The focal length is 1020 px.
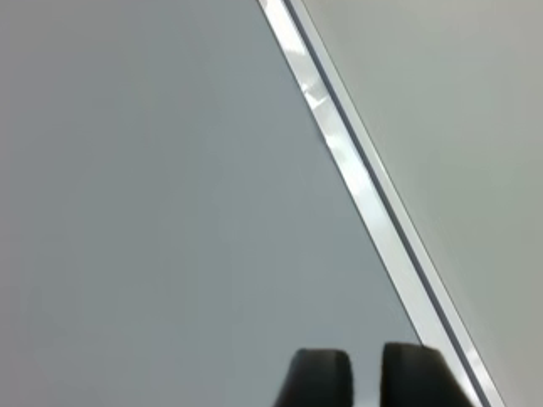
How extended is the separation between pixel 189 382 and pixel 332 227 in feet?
0.264

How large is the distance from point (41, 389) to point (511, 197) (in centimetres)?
19.1

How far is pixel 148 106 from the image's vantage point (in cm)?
43.1

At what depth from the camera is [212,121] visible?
0.425m

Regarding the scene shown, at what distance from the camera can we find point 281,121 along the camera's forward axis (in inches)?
16.65

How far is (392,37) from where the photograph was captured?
436 mm

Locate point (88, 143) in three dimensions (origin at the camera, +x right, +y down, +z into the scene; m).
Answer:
(-0.075, -0.024, 0.425)

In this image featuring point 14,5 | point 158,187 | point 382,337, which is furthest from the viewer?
point 14,5

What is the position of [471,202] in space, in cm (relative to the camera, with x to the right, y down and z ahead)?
(7.8, 0.0, 39.8)

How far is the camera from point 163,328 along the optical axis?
1.262ft

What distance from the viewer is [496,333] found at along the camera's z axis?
37.2 centimetres

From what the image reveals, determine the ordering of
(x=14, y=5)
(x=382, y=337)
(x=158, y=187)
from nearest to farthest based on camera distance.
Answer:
(x=382, y=337) < (x=158, y=187) < (x=14, y=5)

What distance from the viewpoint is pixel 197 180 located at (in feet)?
1.355

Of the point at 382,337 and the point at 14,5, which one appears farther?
the point at 14,5

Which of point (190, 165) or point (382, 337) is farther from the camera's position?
point (190, 165)

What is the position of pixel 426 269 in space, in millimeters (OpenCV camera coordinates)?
(59, 25, 385)

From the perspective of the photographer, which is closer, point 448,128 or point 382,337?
point 382,337

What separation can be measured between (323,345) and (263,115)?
104mm

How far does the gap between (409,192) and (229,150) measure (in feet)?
0.248

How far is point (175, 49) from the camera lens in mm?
444

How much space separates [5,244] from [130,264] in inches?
1.96

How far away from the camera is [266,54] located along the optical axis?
43.9 centimetres

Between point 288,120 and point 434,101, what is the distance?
0.061m
